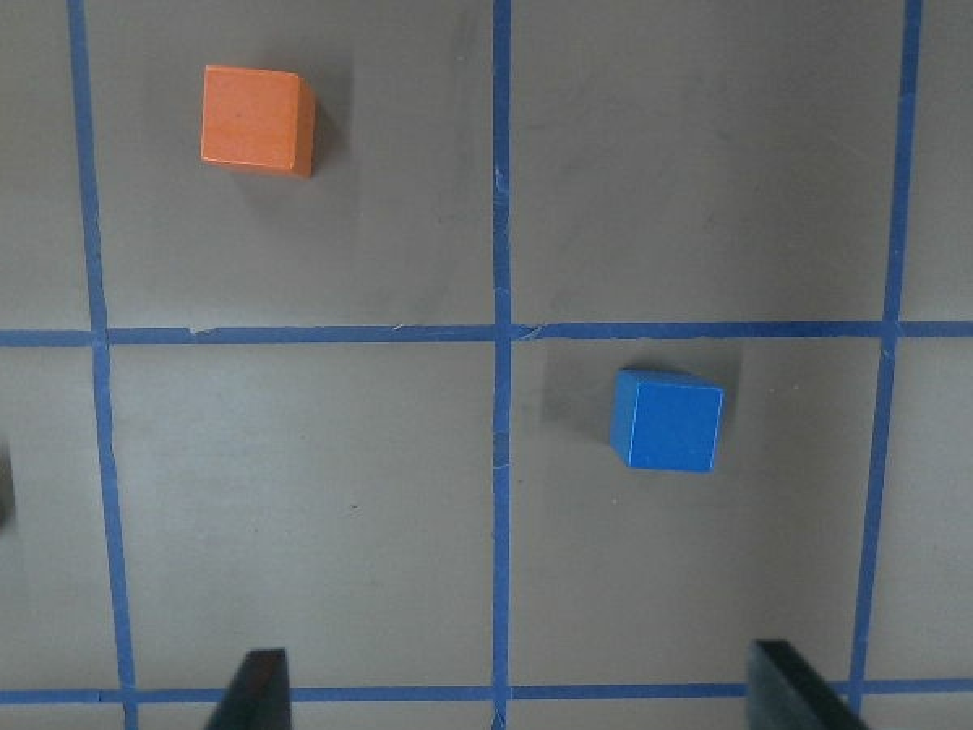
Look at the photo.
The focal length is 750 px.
After a horizontal flip (left swapped with right), which half of the image would the blue block at pixel <665, 412> be in, left or right? left
To correct an aim that landed on the blue block at pixel <665, 412> when the orange block at pixel <257, 112> was the target, which way in the image should it move, left or right? left
Suppose two copies of the orange block at pixel <257, 112> slid sideways at the same speed in opposite directions. Which way, right or left, is the one that exits the photo last going? right
When handing tools across in bottom-to-top image order, which of the orange block at pixel <257, 112> or the blue block at pixel <665, 412> passes over last? the orange block
